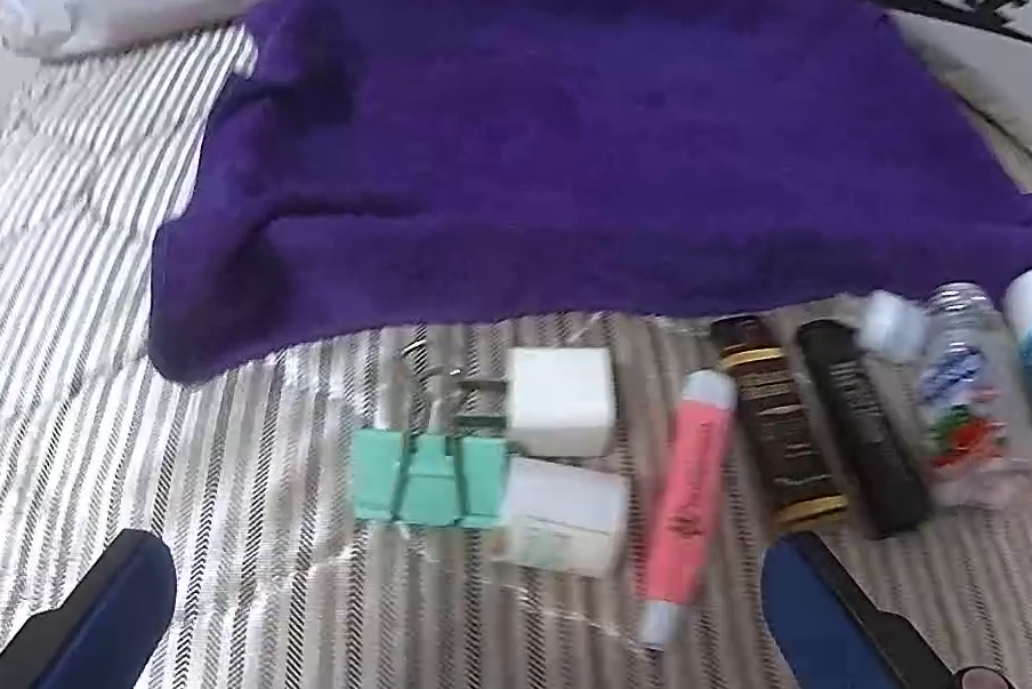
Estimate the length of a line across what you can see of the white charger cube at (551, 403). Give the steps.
Real span ≈ 2.9 cm
Endpoints: (506, 403), (614, 403)
Span in pixels = 614 − 506 = 108 px
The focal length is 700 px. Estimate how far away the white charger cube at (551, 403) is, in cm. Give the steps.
Distance = focal length × real span ÷ span in pixels = 700 × 2.9 ÷ 108 = 18.8 cm
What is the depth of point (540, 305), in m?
0.229
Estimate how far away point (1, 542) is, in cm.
18.0
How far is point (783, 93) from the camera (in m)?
0.315
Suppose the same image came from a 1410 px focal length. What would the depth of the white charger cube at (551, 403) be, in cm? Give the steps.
Distance = focal length × real span ÷ span in pixels = 1410 × 2.9 ÷ 108 = 37.9 cm
